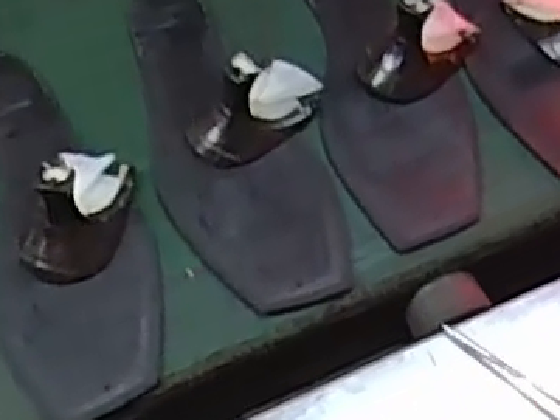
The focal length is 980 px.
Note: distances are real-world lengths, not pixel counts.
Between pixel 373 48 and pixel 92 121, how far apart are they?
0.165 meters

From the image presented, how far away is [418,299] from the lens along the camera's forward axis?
1.650 feet

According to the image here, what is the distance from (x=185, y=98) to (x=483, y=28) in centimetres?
18.0

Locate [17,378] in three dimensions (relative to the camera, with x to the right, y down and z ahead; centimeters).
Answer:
(-12.5, 8.1, 47.9)

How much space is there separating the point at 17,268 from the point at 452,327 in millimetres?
222

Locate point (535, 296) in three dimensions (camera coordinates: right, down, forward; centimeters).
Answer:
(12.7, 4.3, 47.5)

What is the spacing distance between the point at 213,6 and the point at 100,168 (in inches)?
5.24

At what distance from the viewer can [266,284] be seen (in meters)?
0.497

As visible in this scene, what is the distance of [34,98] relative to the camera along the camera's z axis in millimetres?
564

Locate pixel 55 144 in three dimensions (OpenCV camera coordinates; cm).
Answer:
(-12.1, -3.5, 54.1)

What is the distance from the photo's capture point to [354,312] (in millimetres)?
498

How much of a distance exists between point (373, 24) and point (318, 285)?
0.573 ft

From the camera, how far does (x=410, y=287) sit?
0.502m

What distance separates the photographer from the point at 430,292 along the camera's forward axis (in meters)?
0.502

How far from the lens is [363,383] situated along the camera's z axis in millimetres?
453

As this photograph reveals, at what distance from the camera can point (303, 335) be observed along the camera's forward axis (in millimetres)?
493

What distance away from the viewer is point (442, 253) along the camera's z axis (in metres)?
0.507

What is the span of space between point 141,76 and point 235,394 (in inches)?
7.52
